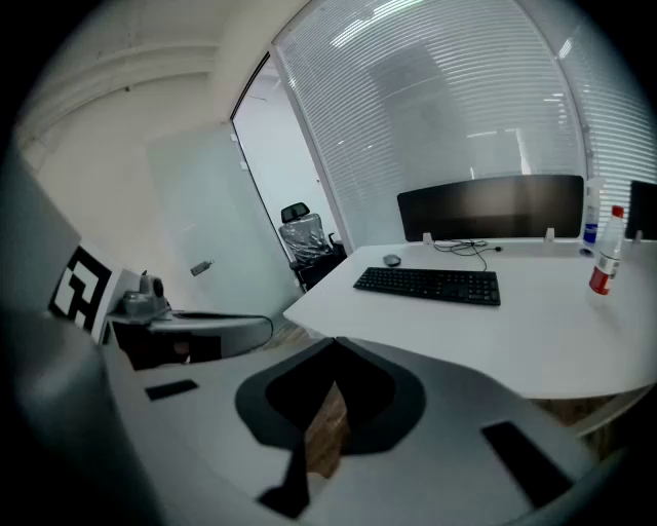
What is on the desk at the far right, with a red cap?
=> A plastic bottle
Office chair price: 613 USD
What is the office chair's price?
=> 613 USD
What's the camera depth reading for the mouse at pixel (390, 261)? I need it in cm.
=> About 60.9 cm from the camera.
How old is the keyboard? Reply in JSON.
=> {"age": null, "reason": "can't tell from the photo"}
Between point (456, 253) and the mouse at pixel (390, 261), what's the distance? I need it in cm.
=> ~26.2 cm
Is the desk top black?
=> No, it's white.
